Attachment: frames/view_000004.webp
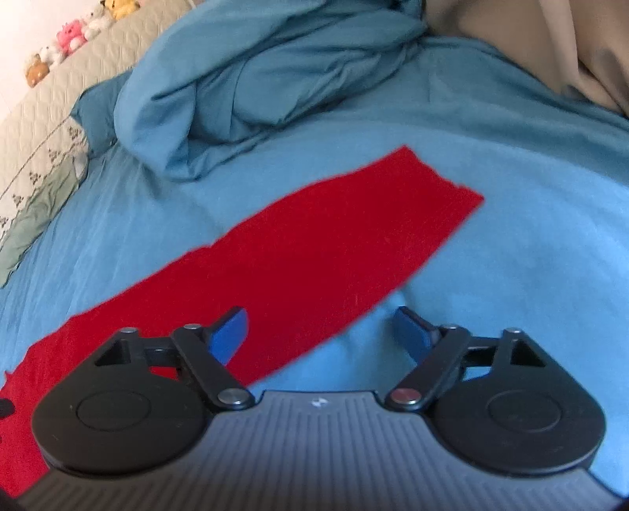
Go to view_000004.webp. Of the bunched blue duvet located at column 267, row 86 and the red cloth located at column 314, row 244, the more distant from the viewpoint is the bunched blue duvet.
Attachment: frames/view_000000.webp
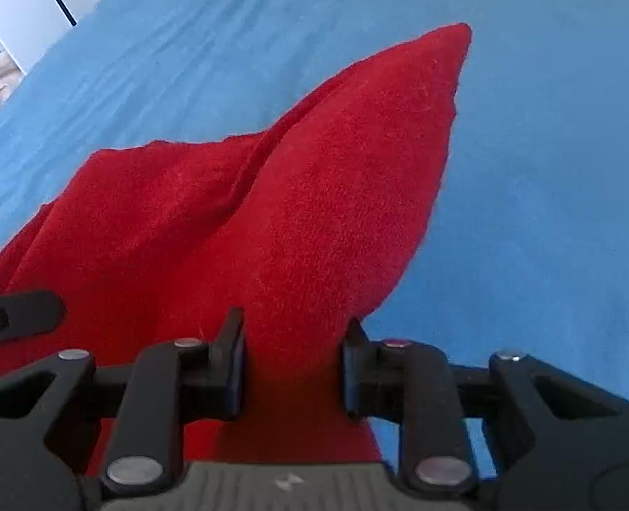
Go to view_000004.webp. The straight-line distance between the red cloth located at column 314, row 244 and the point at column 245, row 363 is 79 millimetres.
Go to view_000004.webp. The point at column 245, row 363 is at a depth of 129 millimetres.
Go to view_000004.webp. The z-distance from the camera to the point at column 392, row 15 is 316 millimetres.
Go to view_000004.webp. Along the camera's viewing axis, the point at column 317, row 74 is 297 millimetres out.
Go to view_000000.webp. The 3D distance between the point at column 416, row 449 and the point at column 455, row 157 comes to 287 millimetres.
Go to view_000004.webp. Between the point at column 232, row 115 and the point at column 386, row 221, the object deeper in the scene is the point at column 232, row 115.
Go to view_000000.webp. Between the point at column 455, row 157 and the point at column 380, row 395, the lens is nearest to the point at column 380, row 395.
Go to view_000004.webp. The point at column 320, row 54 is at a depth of 296 millimetres.
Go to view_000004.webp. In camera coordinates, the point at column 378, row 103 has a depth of 266 millimetres.
